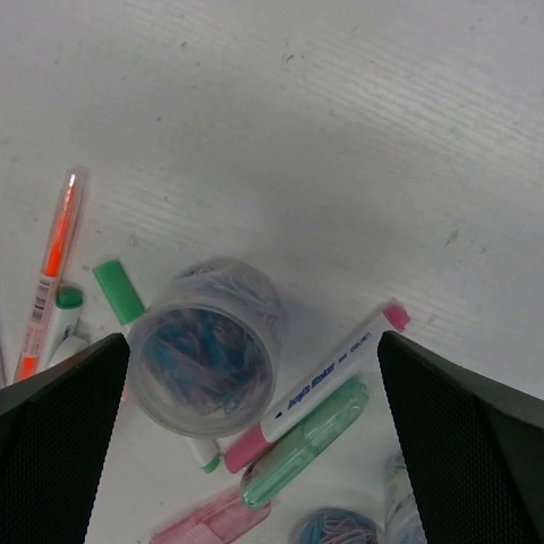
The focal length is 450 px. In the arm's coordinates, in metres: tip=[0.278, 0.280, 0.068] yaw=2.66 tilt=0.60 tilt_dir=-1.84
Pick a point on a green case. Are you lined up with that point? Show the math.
Green case: pixel (306, 442)
Going straight down, the gripper lands at: (261, 311)
Offset right in the image ≈ 0.018 m
Offset up in the image ≈ -0.075 m
Image right, in the arm's axes = (cos(yaw), sin(yaw)) = (cos(2.66), sin(2.66)) = (-0.886, 0.463)
Image up, in the arm's axes = (-sin(yaw), cos(yaw)) = (-0.463, -0.886)
Move = offset right × image right + offset up × image up = 0.018 × (-0.886, 0.463) + (-0.075) × (-0.463, -0.886) = (0.019, 0.075) m
Target = tip + move = (0.278, 0.280) + (0.019, 0.075) = (0.297, 0.355) m
Length of the move = √(0.019² + 0.075²) = 0.077 m
Lined up (within 0.02 m)? 0.077 ≥ 0.02, so no
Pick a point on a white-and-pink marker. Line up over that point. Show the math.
White-and-pink marker: pixel (328, 385)
Going straight down, the gripper lands at: (261, 311)
Offset right in the image ≈ 0.027 m
Offset up in the image ≈ -0.049 m
Image right, in the arm's axes = (cos(yaw), sin(yaw)) = (cos(2.66), sin(2.66)) = (-0.886, 0.463)
Image up, in the arm's axes = (-sin(yaw), cos(yaw)) = (-0.463, -0.886)
Move = offset right × image right + offset up × image up = 0.027 × (-0.886, 0.463) + (-0.049) × (-0.463, -0.886) = (-0.001, 0.056) m
Target = tip + move = (0.278, 0.280) + (-0.001, 0.056) = (0.277, 0.336) m
Length of the move = √((-0.001)² + 0.056²) = 0.056 m
Lined up before the move (within 0.02 m)? 0.056 ≥ 0.02, so no
